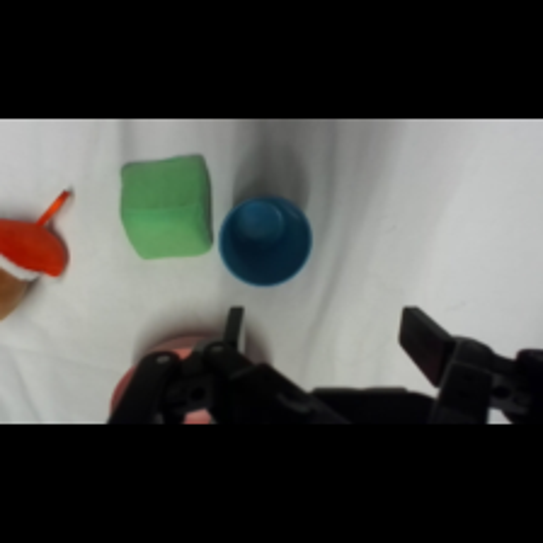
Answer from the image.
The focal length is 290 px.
pixel of the matt green block = <166, 207>
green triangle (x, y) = Not in this picture
the blue cup observed depth = 0.33 metres
